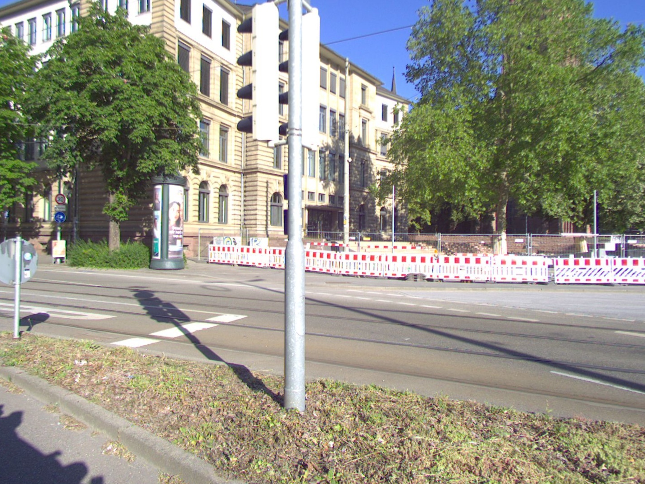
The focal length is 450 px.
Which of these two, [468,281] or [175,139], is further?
[175,139]

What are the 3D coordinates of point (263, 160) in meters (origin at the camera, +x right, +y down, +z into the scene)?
(-4.82, -6.48, 36.20)

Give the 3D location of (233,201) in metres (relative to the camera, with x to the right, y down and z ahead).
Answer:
(-7.22, -3.16, 35.73)

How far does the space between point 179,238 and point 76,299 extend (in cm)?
1117

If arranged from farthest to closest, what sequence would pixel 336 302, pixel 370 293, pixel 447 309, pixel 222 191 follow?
1. pixel 222 191
2. pixel 370 293
3. pixel 336 302
4. pixel 447 309

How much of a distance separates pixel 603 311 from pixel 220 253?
18.6m

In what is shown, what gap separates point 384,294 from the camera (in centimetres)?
1398

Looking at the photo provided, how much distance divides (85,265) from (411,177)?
20608 millimetres

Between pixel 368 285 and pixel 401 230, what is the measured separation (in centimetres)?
4441

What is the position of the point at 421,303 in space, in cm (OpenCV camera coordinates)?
(247, 150, 1157)

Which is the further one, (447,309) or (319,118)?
(447,309)

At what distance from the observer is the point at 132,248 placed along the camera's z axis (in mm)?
23331

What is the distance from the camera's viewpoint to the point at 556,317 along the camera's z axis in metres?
9.62

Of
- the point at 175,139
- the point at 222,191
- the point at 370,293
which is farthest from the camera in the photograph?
the point at 222,191

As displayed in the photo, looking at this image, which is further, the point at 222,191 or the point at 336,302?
the point at 222,191

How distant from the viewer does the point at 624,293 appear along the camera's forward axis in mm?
16366

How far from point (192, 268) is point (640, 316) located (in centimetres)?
1889

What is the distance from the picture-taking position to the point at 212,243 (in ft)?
99.3

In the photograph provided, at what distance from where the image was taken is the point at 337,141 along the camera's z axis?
4634cm

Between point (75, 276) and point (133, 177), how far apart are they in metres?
5.34

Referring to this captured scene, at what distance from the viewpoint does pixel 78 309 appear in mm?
9016

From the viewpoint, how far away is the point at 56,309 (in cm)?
895

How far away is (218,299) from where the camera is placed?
1102 centimetres
